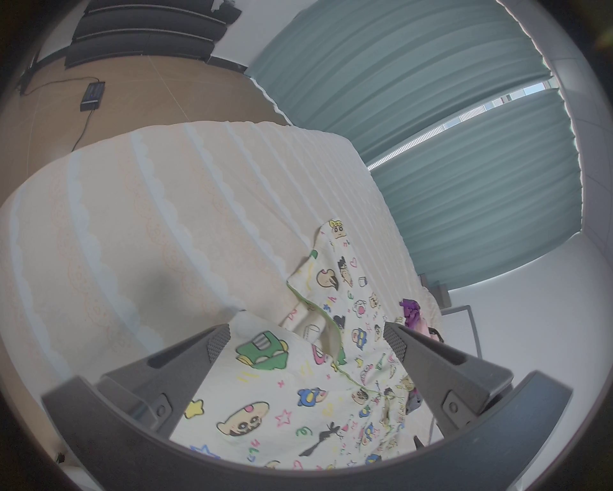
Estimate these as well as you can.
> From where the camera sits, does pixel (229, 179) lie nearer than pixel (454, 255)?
Yes
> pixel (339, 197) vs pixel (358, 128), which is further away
Pixel (358, 128)
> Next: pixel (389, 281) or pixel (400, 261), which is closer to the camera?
Pixel (389, 281)
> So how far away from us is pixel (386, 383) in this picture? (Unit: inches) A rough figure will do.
11 inches
